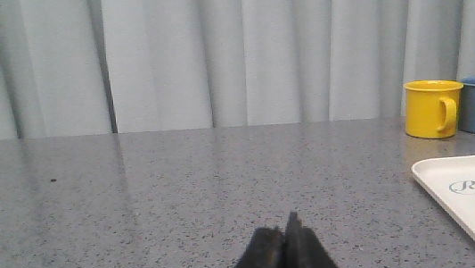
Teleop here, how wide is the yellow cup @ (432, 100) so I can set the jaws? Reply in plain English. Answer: 7.2cm wide.
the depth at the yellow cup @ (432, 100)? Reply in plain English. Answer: Roughly 57.1cm.
